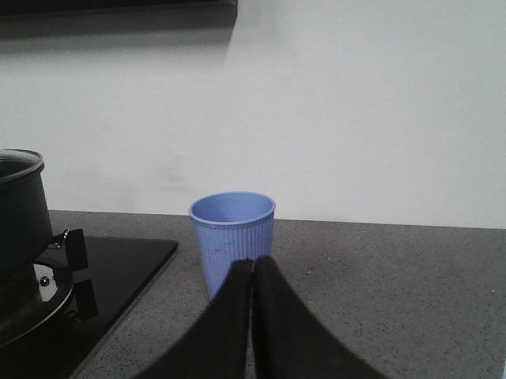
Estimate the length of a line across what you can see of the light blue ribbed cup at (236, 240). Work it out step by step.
Real size ≈ 6.8 cm
Edges: (199, 249), (272, 232)
Size in the image = √((272 - 199)² + (249 - 232)²) = 75 px
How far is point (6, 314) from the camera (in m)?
0.365
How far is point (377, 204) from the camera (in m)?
0.561
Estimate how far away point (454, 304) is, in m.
0.382
